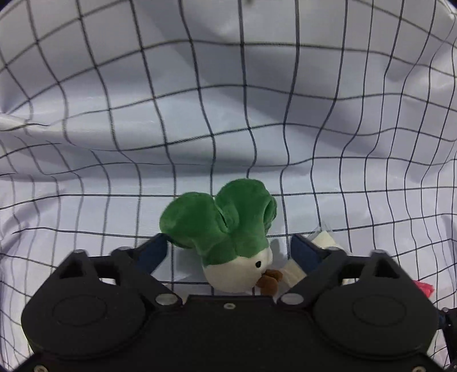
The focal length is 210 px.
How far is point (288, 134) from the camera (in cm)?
19.5
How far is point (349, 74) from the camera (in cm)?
14.5
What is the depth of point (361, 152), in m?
0.214
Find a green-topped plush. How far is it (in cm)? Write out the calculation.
Location: (226, 227)
Endpoints: (200, 256), (268, 192)
Span in the image = √((268 - 200)² + (256 - 192)²) = 93 px
Real span ≈ 5.7 cm
Distance from the camera = focal length · real span / span in the image = 210 · 5.7 / 93 = 12.9 cm
